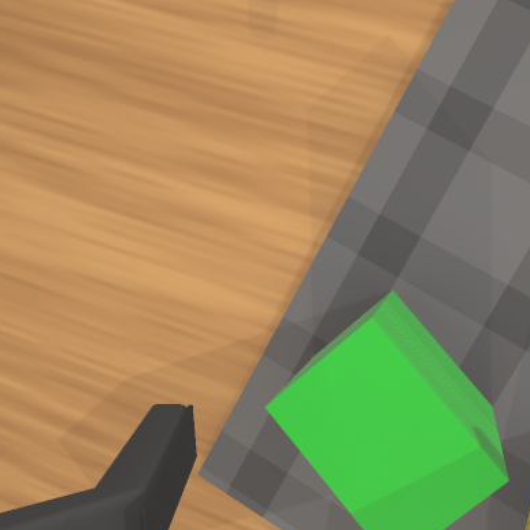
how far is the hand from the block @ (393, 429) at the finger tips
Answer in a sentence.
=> The Euclidean distance from the gripper fingertips to the block @ (393, 429) is 1.3 cm.
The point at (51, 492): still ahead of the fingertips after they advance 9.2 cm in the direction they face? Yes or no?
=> No
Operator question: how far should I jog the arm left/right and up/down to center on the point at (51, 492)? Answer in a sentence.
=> Depth aside, aligning with the point at (51, 492) needs a move of 11.5 cm to the left and 7.5 cm down.
